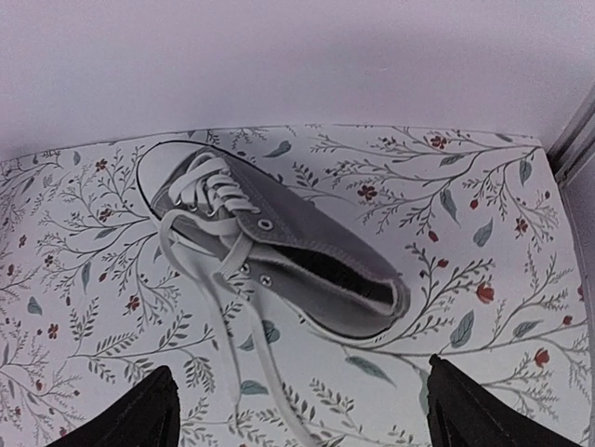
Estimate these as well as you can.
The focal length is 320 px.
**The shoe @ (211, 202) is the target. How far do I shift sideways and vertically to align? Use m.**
Left: 0.058 metres; up: 0.012 metres

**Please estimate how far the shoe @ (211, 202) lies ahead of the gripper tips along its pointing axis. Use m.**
0.128 metres

